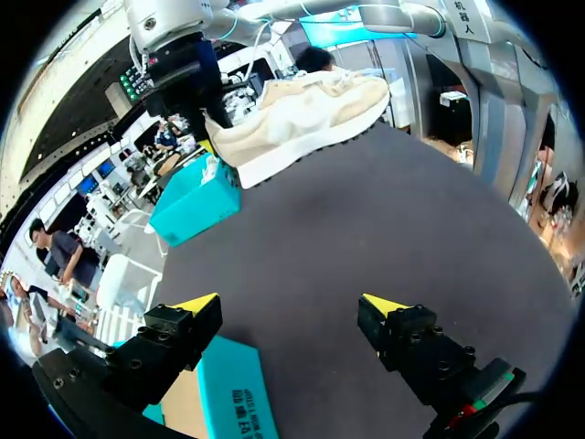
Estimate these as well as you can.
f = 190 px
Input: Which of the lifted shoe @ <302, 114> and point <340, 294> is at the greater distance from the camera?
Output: Point <340, 294>
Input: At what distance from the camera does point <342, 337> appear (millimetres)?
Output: About 255 mm
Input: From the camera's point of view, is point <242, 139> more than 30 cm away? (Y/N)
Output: N
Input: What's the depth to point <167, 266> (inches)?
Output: About 21.6 in
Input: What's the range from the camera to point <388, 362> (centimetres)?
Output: About 6.1 cm
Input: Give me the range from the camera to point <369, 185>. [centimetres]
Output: About 45.3 cm
